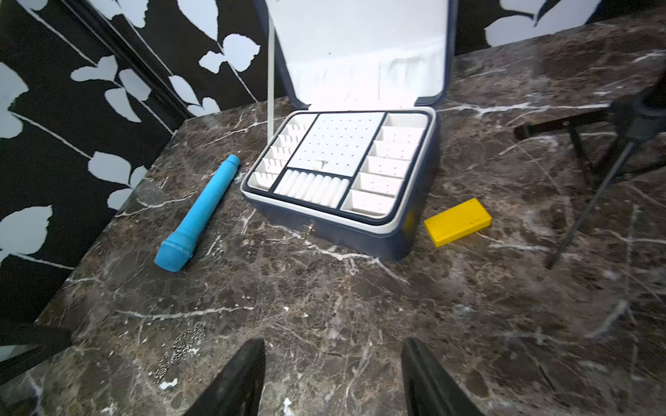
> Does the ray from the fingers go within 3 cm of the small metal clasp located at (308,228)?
nope
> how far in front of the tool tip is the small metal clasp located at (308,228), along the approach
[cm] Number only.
19.0
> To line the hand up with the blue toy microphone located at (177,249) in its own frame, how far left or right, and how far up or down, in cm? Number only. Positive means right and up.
-24.3, -12.2
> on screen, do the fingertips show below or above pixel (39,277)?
below
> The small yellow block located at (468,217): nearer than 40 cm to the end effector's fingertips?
yep
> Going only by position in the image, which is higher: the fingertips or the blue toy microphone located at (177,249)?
the blue toy microphone located at (177,249)
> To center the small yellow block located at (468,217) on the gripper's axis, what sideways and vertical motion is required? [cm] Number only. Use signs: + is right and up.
14.4, -2.5
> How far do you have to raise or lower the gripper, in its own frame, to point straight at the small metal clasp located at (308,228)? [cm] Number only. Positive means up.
-5.8
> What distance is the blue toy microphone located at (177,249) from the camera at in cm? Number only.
36.7
